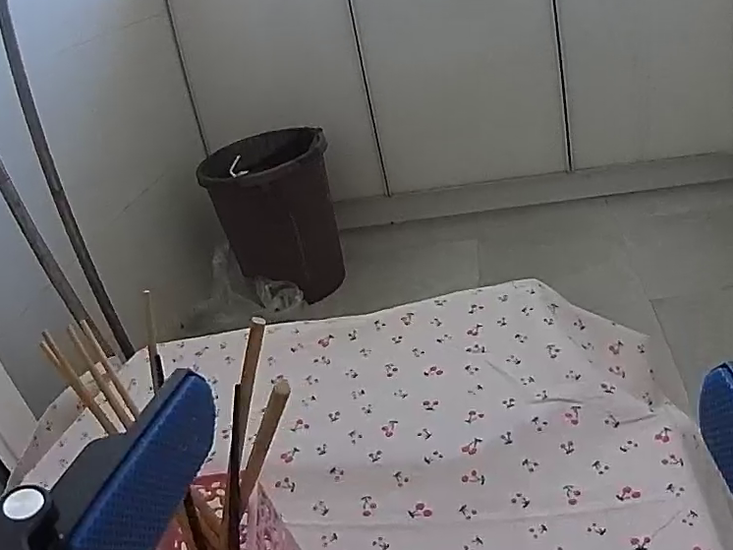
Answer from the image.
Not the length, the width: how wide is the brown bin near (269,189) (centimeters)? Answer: about 21.6 cm
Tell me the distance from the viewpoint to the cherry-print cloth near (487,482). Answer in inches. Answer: about 16.5 in
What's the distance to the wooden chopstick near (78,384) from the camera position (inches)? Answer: about 12.4 in
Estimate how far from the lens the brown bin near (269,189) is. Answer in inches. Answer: about 40.7 in
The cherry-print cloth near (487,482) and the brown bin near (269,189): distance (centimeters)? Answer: about 74.8 cm
